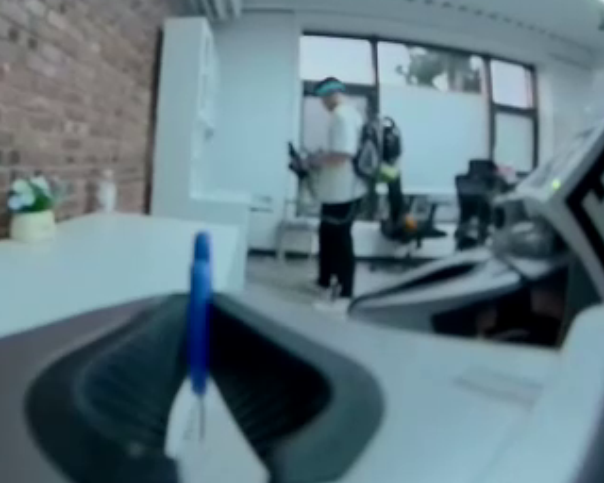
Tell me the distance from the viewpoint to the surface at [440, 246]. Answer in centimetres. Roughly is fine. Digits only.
331

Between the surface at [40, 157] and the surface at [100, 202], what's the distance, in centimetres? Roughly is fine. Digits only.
35

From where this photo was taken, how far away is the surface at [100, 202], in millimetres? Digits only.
915

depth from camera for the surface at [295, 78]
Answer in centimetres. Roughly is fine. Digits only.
256

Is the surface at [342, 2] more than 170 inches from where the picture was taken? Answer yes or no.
No

